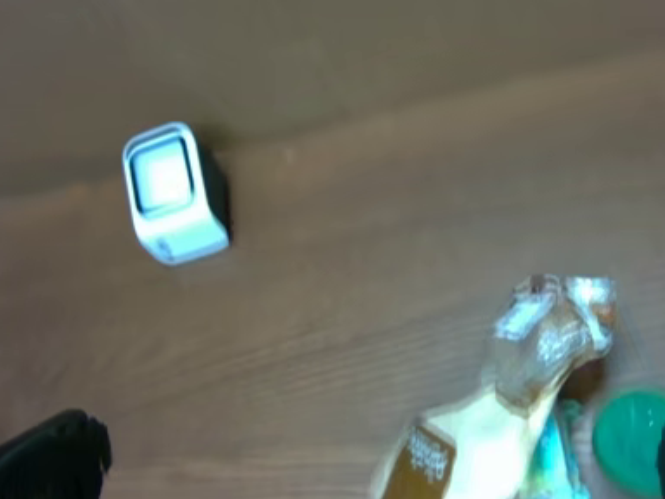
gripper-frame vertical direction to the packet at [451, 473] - down
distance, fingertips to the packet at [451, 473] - 287 millimeters
